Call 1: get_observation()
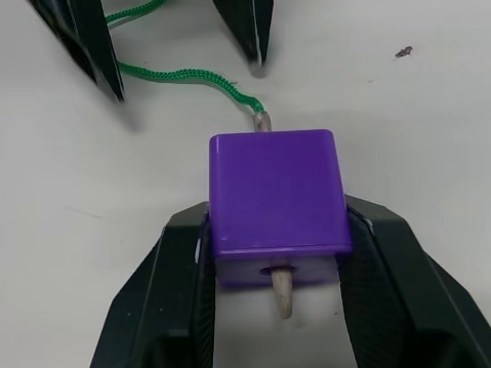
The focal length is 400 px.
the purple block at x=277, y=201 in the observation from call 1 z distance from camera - 9cm
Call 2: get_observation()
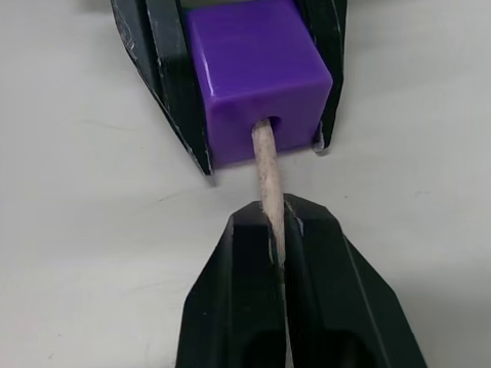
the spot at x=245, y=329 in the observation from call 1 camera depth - 10cm
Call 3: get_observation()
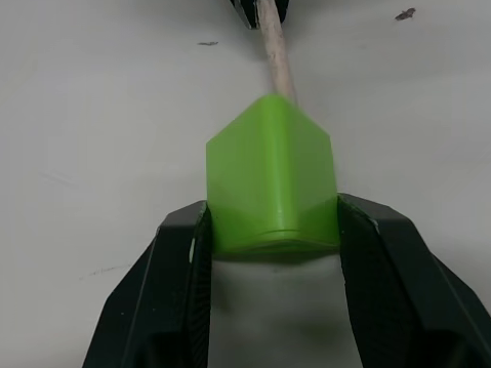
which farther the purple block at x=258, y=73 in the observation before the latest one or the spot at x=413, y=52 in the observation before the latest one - the spot at x=413, y=52 in the observation before the latest one
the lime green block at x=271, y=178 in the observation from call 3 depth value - 8cm
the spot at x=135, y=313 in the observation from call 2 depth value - 10cm
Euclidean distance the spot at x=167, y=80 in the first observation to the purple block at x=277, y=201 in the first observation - 7cm
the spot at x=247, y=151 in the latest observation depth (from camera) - 9cm
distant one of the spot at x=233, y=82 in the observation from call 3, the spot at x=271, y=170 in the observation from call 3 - the spot at x=233, y=82 in the observation from call 3
